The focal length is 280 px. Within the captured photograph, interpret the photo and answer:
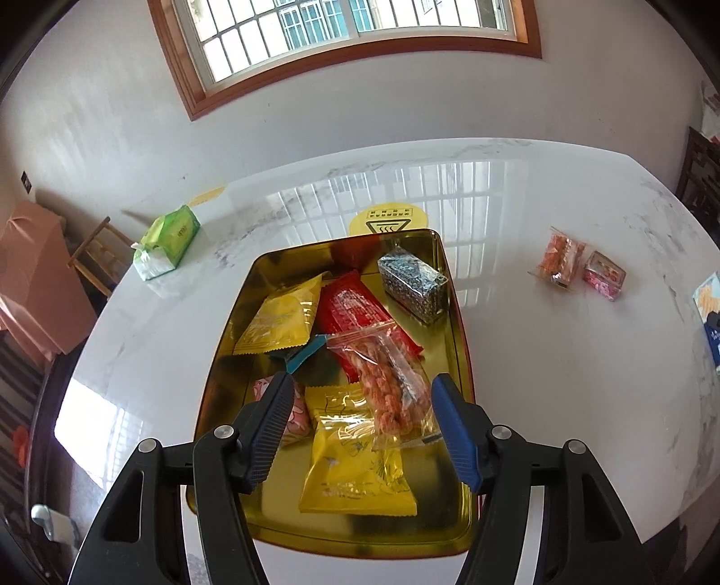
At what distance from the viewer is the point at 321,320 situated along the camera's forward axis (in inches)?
9.28

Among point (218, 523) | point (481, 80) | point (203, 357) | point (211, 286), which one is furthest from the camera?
point (481, 80)

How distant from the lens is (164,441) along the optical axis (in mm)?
201

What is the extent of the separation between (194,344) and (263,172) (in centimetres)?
48.4

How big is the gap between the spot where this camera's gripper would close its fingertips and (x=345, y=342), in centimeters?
6.1

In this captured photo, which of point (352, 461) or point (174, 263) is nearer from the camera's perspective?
point (352, 461)

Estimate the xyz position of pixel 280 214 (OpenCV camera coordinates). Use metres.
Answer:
(-0.129, -0.144, 0.416)

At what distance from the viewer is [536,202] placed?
30.9 cm

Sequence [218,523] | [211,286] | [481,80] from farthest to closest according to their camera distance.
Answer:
[481,80], [211,286], [218,523]

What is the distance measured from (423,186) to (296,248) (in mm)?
234

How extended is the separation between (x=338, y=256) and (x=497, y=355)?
6.51 inches

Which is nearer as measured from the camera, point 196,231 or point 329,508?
point 329,508

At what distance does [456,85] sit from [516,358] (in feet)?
3.68

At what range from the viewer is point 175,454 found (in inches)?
2.46

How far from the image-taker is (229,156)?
40.34 inches

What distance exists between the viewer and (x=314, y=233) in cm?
35.6

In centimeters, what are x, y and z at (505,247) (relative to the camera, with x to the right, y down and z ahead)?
(15.6, -6.2, 26.7)

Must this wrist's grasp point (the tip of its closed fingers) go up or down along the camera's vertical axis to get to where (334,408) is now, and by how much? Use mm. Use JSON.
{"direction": "down", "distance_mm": 36}

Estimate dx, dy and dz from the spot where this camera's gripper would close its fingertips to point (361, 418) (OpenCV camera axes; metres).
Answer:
(0.000, 0.039, 0.038)

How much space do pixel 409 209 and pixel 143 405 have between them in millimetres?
415

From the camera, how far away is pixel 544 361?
0.593 ft

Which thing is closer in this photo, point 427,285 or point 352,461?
point 352,461

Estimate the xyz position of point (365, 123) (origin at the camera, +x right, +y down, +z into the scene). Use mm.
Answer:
(19, -731, 947)

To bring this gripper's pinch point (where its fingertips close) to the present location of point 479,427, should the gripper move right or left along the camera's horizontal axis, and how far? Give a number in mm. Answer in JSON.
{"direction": "right", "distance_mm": 39}

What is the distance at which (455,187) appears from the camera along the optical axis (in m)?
0.36

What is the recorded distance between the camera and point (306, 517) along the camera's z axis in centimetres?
14.7

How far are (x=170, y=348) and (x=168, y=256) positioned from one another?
0.19 meters
